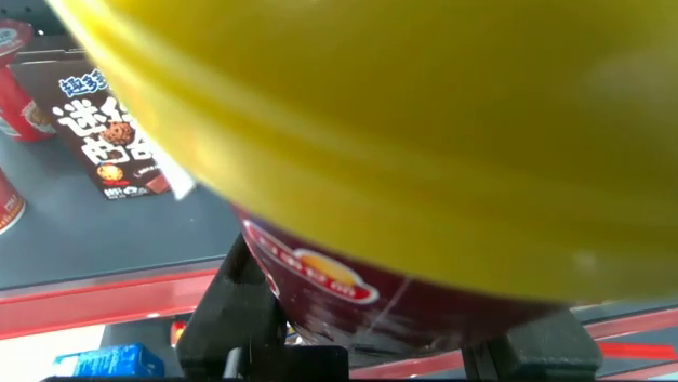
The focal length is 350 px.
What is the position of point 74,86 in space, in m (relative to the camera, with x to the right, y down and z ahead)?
(-0.193, -0.076, 0.258)

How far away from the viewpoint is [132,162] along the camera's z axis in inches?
12.42

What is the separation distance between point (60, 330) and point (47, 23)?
0.326 m

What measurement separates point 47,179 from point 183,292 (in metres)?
0.199

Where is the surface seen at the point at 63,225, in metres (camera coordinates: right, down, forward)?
(-0.255, 0.032, 0.326)

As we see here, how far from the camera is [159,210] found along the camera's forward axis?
0.340 meters

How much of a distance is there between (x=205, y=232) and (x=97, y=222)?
0.103 meters

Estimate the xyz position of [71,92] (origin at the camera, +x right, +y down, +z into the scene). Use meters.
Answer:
(-0.197, -0.073, 0.261)

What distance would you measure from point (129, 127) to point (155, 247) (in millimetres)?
105

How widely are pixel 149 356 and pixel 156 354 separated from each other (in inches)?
2.36

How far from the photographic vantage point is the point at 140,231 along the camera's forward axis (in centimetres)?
32.5

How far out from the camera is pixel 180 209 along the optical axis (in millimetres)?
342

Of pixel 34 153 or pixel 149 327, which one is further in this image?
pixel 149 327

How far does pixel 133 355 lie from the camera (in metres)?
0.518

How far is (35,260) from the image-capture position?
30.2 centimetres

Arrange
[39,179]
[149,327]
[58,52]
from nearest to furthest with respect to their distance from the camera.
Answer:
[58,52] → [39,179] → [149,327]

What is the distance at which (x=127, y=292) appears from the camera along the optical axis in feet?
0.974

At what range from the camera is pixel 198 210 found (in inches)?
13.46

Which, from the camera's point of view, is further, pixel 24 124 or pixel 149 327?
pixel 149 327

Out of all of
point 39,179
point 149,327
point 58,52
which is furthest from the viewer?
point 149,327

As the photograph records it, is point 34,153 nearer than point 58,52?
No

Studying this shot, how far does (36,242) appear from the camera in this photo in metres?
0.313
